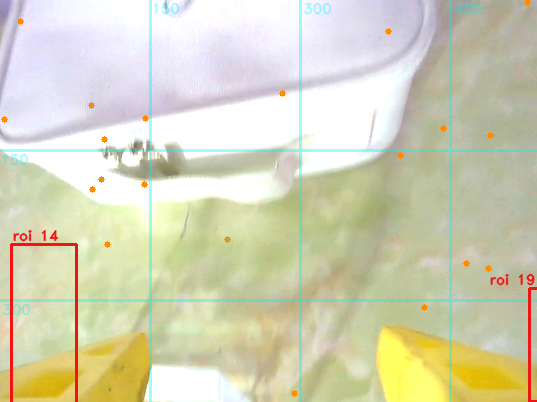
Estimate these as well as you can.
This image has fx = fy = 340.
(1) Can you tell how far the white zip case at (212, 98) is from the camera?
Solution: The camera is separated from the white zip case at (212, 98) by 17.0 centimetres.
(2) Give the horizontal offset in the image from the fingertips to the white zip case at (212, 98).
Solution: Centering the tool tip on the white zip case at (212, 98) calls for a sideways translation of 2.4 centimetres left.
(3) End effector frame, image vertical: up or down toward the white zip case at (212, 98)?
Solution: To line up on the white zip case at (212, 98), the camera view shows the gripper should go up.
